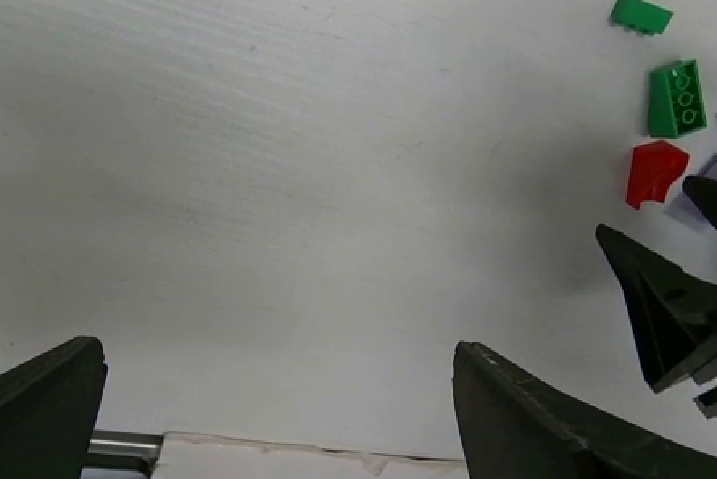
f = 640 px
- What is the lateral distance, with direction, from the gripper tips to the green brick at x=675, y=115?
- 17.9 cm right
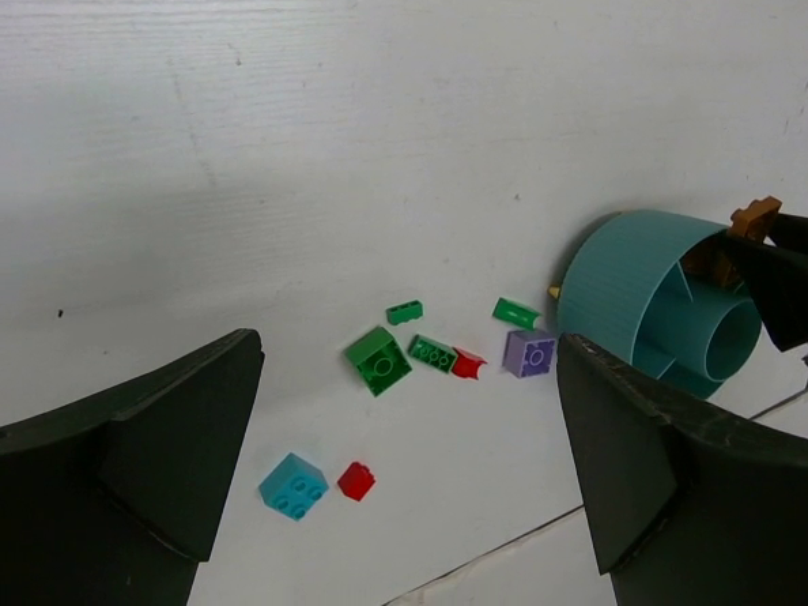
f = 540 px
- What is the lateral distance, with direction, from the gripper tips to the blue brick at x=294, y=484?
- 8.1 cm left
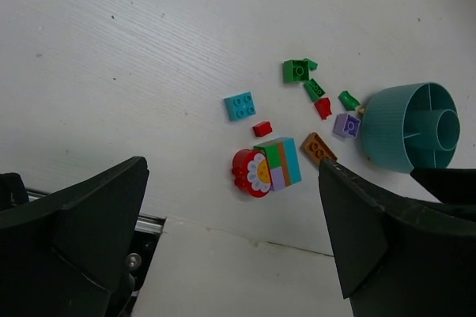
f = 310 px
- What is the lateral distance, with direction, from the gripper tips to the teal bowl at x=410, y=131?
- 26.6 cm right
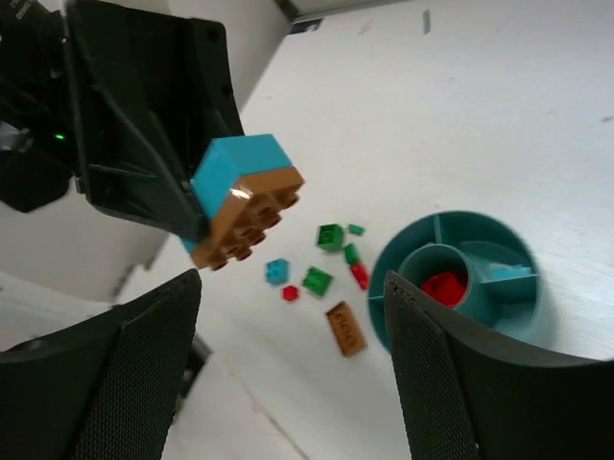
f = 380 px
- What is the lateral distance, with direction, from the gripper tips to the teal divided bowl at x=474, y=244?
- 17.9 cm right
